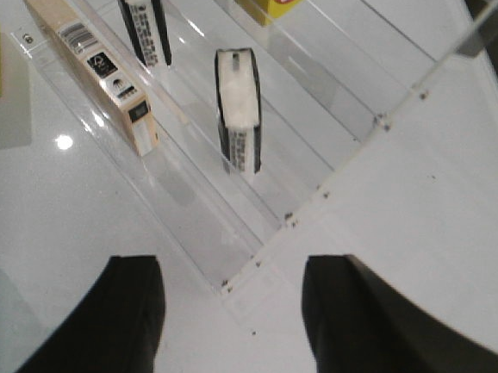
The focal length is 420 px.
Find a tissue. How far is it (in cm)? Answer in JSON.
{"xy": [239, 108], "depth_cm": 24.7}
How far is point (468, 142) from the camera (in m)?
0.415
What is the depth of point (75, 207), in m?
0.380
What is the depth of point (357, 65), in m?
0.446
